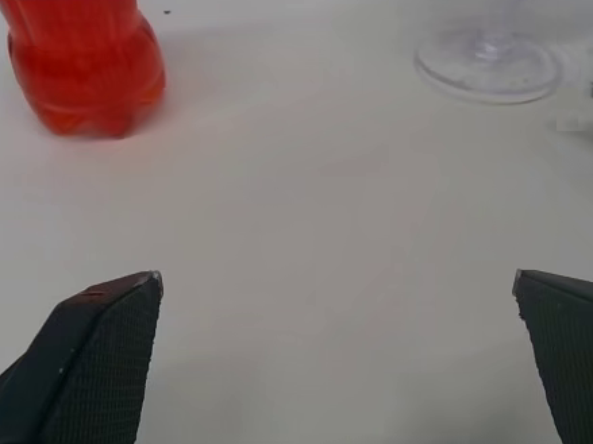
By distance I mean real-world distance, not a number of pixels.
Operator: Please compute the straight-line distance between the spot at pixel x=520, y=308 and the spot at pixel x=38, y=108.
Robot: 190 millimeters.
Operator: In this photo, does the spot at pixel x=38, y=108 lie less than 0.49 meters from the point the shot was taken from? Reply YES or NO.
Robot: YES.
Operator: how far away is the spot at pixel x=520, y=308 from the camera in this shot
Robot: 102 millimeters.
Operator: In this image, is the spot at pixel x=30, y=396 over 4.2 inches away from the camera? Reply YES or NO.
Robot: NO.
